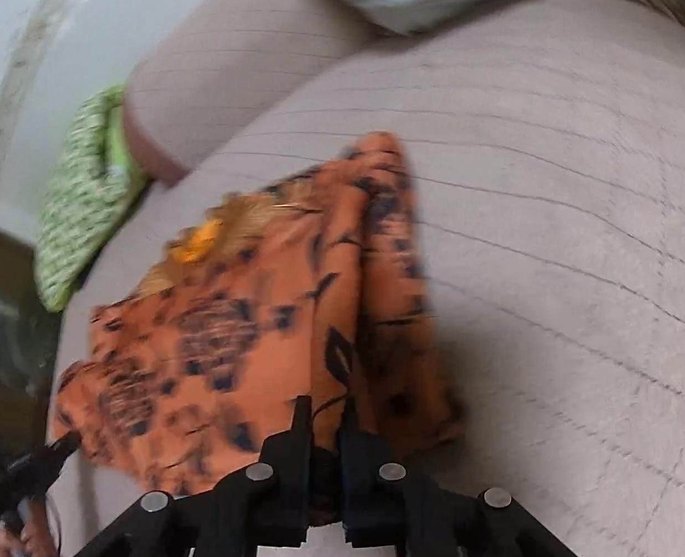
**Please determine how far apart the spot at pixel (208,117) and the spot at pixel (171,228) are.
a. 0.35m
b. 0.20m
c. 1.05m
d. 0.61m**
b. 0.20m

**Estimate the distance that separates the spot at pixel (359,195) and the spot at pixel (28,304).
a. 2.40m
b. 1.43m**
b. 1.43m

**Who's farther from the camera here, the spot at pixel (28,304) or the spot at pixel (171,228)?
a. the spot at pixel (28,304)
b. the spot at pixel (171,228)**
a. the spot at pixel (28,304)

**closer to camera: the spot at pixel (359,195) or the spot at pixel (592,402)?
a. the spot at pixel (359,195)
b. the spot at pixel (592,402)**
b. the spot at pixel (592,402)

